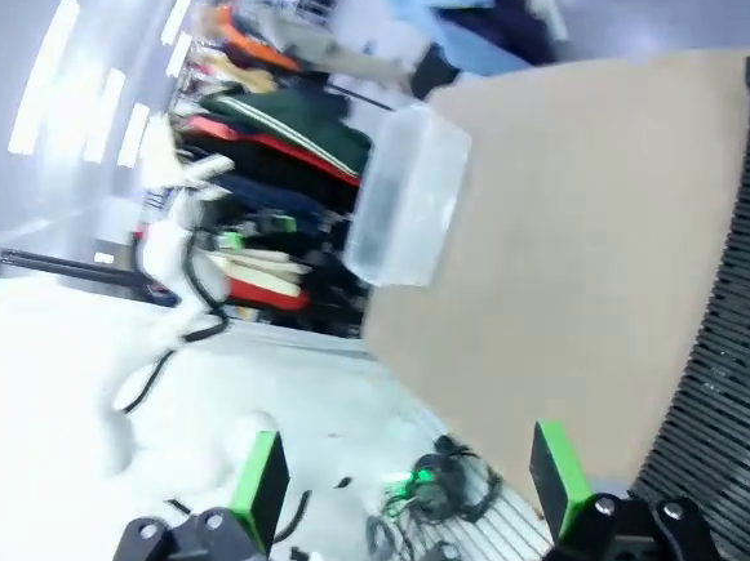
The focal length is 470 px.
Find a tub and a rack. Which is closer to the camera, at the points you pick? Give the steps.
Tub: at (407, 212), depth ~ 75.3 cm
Rack: at (748, 360), depth ~ 32.2 cm
Comparison: 32.2 < 75.3
Closer to the camera: rack
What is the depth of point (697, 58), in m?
0.407
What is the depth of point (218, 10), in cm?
250.5
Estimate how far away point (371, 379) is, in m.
2.194
